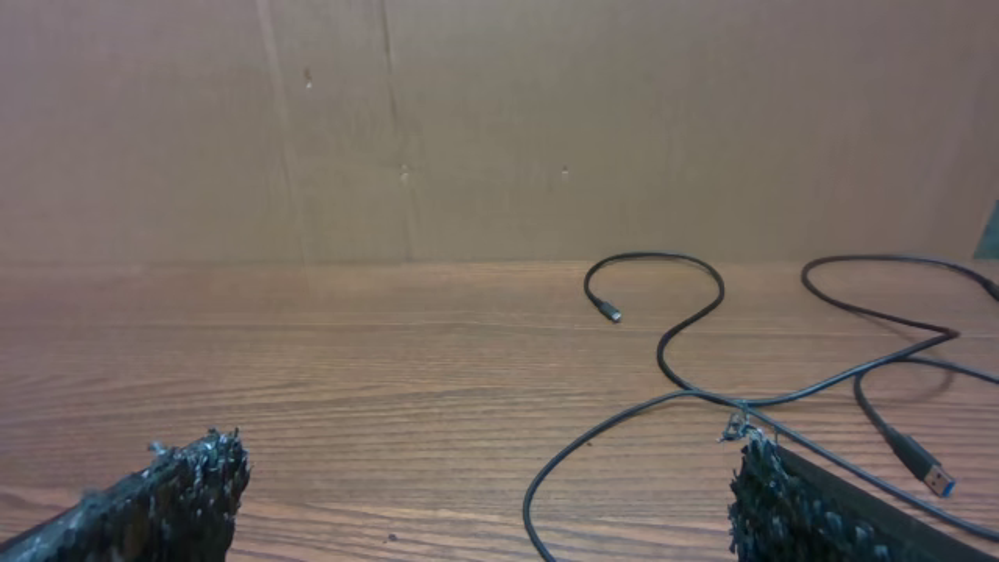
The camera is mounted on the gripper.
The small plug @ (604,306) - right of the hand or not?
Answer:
Yes.
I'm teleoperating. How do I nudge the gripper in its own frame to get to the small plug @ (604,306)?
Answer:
Right 10.8 cm; down 16.7 cm; forward 38.4 cm.
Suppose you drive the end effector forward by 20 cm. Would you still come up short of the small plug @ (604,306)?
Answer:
Yes.
